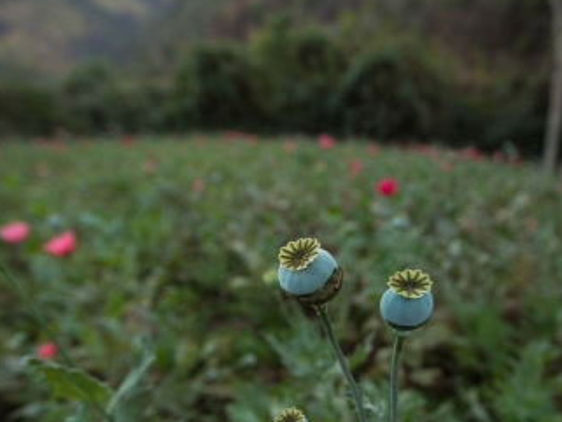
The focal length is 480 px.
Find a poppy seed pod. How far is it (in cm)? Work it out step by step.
Location: (309, 272)
Endpoints: (286, 246), (331, 298)
Size in the image = sqrt((331 - 286)^2 + (298 - 246)^2) = 69 px
Actual size: about 4.7 cm
Distance from the camera = focal length * actual size / size in the image = 480 * 4.7 / 69 = 32.7 cm
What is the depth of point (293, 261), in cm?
32.8
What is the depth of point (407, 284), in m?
0.327
